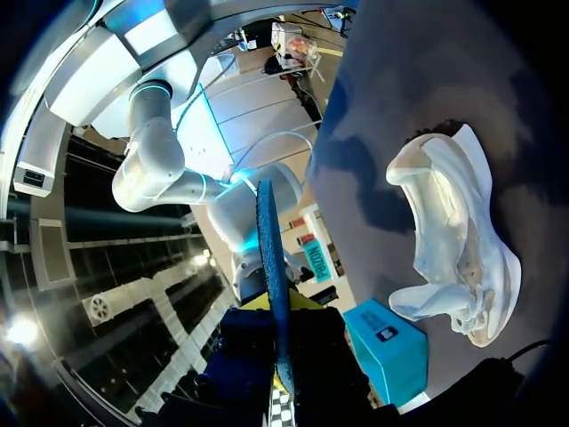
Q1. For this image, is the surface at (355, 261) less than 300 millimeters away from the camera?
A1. no

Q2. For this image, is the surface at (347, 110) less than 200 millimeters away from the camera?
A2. no

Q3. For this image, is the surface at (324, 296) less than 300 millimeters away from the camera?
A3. yes

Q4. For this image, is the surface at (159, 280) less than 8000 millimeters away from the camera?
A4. yes

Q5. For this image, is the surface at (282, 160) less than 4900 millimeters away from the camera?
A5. yes

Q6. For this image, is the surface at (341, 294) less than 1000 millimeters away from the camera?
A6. no

